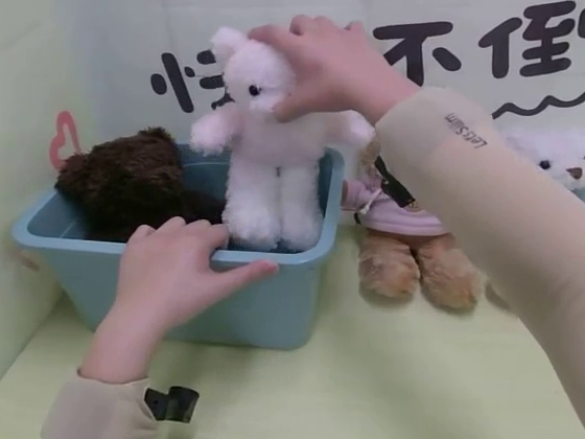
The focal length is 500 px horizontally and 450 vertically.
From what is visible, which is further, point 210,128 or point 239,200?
point 239,200

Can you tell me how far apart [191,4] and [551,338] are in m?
0.518

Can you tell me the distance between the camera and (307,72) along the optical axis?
1.395 feet

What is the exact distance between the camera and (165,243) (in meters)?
0.437

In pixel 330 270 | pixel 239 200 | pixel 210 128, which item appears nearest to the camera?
pixel 210 128

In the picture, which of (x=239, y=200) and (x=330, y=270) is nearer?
(x=239, y=200)

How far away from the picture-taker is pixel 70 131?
1.960ft

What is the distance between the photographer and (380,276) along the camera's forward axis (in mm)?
603

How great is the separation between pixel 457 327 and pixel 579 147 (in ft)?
0.919

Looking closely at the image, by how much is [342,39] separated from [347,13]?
0.177 meters

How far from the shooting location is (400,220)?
634 mm

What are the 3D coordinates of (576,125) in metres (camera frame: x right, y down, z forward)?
(0.364, -0.133, 0.621)

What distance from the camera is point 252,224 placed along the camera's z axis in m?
0.556

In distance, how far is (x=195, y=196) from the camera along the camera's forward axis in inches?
26.37

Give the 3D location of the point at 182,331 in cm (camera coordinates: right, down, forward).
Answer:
(-12.5, 13.8, 59.6)

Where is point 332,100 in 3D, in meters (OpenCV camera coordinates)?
(0.034, -0.114, 0.423)

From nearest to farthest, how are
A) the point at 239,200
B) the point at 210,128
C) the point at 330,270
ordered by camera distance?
the point at 210,128 < the point at 239,200 < the point at 330,270

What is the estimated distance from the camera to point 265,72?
0.453m

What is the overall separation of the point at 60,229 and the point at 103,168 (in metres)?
0.086

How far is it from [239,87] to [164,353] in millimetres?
343

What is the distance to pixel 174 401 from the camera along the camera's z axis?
0.440m

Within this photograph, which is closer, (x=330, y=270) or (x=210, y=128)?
(x=210, y=128)

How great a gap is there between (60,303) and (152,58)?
0.365 m
